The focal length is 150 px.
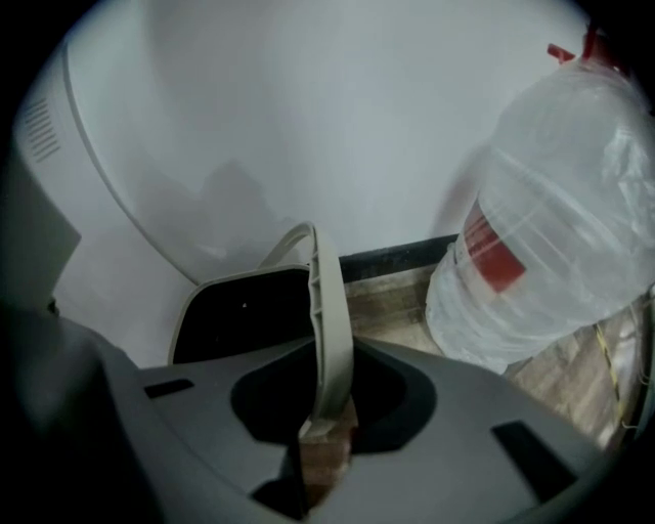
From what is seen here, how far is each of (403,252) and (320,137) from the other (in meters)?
0.288

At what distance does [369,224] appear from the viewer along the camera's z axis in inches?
11.09

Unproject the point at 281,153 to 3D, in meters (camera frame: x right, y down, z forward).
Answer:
(-0.066, -0.150, 0.175)

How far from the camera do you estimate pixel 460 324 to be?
0.653ft

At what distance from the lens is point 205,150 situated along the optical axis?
149 mm

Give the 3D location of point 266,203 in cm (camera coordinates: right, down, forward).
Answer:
(-10.5, -9.9, 22.9)

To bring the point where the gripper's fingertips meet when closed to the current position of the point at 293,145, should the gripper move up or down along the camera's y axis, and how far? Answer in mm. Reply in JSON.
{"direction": "up", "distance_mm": 209}

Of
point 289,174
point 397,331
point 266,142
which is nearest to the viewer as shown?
point 266,142

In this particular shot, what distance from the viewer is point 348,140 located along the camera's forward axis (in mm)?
170

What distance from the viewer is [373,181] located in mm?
218

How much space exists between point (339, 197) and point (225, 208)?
0.631ft

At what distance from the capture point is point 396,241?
31.8cm

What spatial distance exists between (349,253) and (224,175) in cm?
27.4

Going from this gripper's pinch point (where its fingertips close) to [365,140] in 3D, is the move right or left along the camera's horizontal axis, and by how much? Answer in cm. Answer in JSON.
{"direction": "right", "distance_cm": 5.4}

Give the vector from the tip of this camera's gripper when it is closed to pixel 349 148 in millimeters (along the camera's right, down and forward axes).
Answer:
(32, -209, 72)

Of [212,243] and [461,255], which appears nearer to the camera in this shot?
[461,255]

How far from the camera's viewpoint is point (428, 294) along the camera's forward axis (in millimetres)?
307

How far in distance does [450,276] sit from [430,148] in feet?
0.684

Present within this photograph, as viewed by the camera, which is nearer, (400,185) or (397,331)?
(400,185)

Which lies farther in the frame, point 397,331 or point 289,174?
point 397,331

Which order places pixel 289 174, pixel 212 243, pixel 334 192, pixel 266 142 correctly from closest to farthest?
pixel 266 142
pixel 289 174
pixel 334 192
pixel 212 243

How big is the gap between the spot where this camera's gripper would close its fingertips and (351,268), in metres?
0.271

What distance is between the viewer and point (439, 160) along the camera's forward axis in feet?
0.611

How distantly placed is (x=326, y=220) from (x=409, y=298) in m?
0.275

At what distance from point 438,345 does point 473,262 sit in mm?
192

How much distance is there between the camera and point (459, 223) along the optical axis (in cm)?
28.5

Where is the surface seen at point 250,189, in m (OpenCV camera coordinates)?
(-0.125, -0.115, 0.208)
